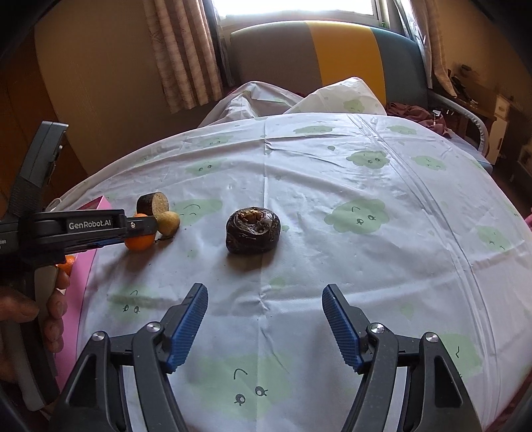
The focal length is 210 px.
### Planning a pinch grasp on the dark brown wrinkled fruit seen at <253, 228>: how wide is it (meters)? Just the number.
0.044

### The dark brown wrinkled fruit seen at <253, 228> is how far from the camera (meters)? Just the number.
0.162

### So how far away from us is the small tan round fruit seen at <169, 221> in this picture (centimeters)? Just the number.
19.8

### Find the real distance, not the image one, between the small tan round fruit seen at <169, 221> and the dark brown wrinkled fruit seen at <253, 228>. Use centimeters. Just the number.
9.9

